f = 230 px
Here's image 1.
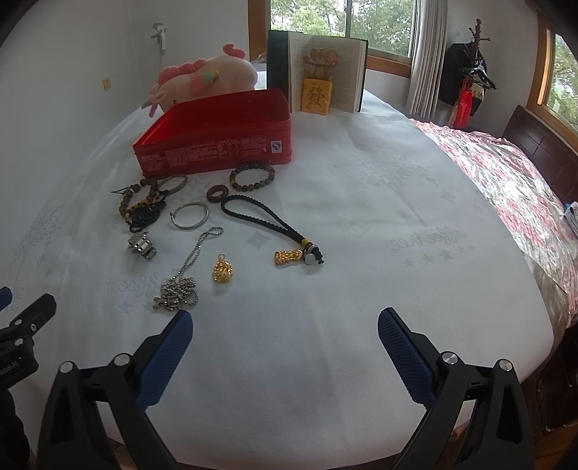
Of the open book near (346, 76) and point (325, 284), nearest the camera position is point (325, 284).
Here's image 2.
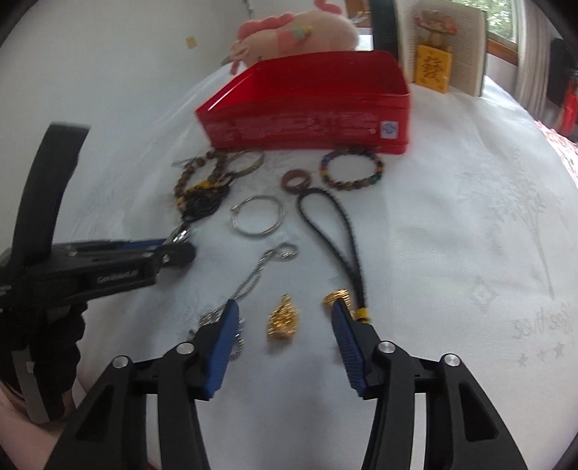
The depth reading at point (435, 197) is 0.17 m.
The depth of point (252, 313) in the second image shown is 0.15 m.
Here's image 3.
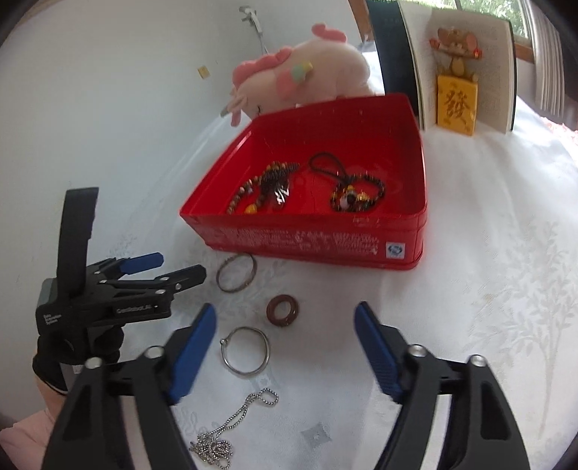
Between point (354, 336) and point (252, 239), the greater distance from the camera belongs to point (252, 239).
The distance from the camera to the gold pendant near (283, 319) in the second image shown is 0.14 m.
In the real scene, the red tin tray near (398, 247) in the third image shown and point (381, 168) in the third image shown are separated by 0.15 m, point to point.
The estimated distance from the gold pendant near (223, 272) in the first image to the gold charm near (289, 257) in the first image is 0.06 m.
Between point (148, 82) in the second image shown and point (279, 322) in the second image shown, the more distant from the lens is point (148, 82) in the second image shown.
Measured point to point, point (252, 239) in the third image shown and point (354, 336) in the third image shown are 0.13 m apart.
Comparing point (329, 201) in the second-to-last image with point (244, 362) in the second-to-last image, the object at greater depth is point (329, 201) in the second-to-last image.
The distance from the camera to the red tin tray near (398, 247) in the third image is 0.16 m.
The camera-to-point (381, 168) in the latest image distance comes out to 0.26 m.
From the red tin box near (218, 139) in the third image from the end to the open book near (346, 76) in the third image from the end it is 0.38 m.
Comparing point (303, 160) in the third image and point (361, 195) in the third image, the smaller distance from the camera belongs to point (361, 195) in the third image.
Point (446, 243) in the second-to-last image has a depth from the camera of 0.15 m.
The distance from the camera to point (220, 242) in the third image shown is 0.25 m.
